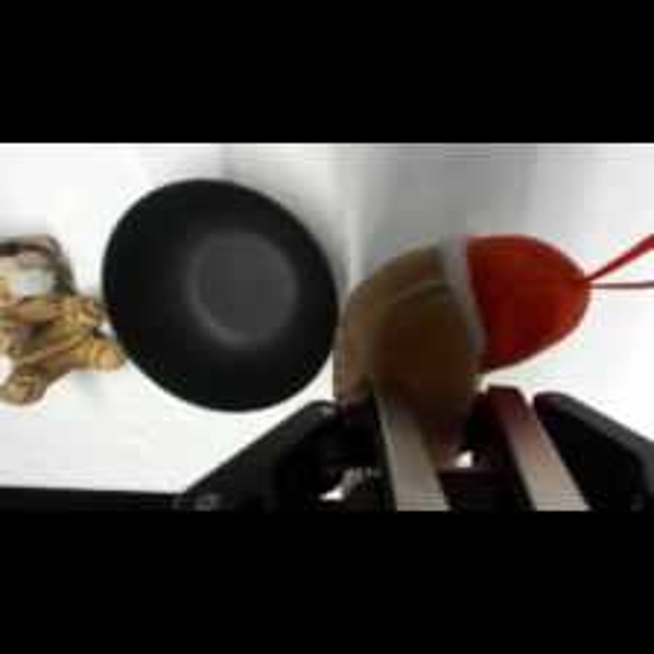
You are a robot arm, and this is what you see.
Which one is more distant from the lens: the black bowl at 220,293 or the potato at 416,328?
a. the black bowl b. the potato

a

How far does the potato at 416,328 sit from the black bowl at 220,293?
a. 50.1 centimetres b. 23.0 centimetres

b

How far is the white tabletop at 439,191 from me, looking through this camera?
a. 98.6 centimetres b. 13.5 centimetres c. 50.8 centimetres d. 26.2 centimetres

d

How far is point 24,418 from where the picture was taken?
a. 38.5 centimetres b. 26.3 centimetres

a

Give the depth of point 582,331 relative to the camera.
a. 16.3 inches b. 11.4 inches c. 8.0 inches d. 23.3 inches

b

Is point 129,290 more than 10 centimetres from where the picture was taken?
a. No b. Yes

b

